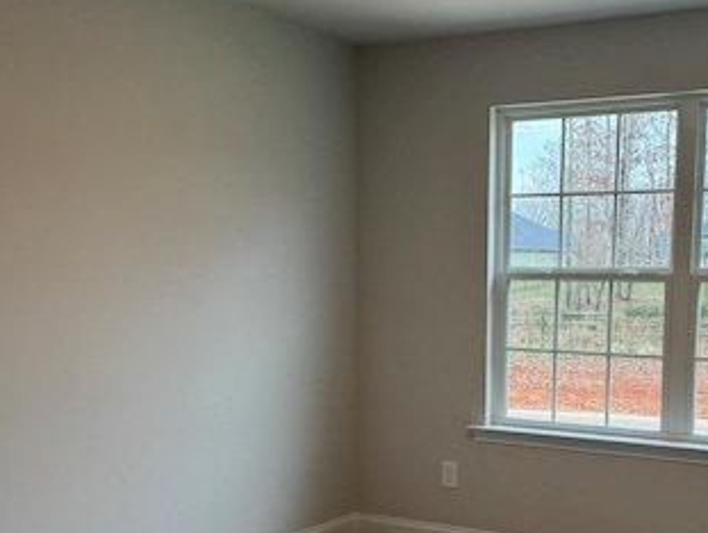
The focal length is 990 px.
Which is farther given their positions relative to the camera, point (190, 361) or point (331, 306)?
point (331, 306)

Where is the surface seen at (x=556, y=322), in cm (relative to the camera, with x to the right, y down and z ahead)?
(91, 25, 437)

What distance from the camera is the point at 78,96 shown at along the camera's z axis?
11.6 ft

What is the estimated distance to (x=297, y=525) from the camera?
4.46m

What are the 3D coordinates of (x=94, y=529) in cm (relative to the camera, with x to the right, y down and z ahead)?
(-92, 94, 357)

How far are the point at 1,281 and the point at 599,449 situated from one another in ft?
8.00

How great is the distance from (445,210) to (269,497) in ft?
4.96

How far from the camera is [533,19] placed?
4.20 m

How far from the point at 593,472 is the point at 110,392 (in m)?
2.02

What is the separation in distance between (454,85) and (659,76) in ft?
3.13

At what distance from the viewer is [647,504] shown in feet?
13.1

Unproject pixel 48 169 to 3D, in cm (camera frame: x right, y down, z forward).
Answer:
(-99, -31, 343)

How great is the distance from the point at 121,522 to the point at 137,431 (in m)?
0.34

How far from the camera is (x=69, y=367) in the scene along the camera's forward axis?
137 inches

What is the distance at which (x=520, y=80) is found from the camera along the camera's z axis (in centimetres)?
439

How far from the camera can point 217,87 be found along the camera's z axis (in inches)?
160

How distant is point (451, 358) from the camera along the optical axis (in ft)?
15.0

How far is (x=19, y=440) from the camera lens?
3320 millimetres

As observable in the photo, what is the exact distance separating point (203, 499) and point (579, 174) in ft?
6.92
